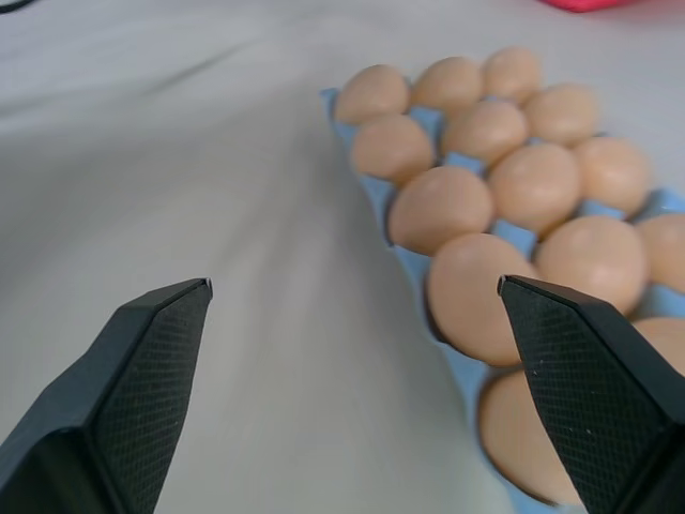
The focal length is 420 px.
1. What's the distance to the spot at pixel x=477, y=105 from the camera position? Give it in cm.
22.5cm
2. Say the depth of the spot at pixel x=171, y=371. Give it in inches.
3.1in
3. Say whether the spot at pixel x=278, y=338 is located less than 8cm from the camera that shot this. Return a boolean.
False
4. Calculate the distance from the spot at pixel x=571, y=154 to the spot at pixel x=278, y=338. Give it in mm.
160mm
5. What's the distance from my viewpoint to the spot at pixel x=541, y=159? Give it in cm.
19.1cm
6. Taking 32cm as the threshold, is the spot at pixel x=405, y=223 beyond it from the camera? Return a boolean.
False
